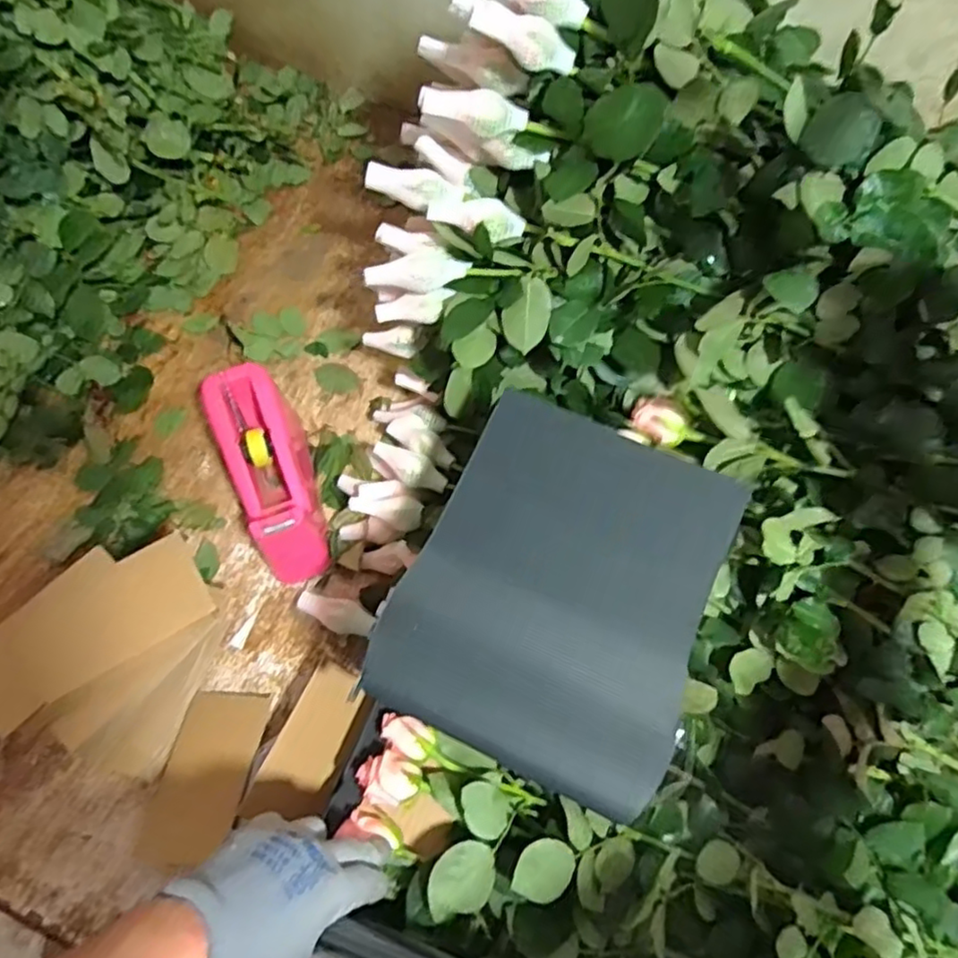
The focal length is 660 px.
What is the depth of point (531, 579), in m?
0.469
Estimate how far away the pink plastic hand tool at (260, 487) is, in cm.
65.7
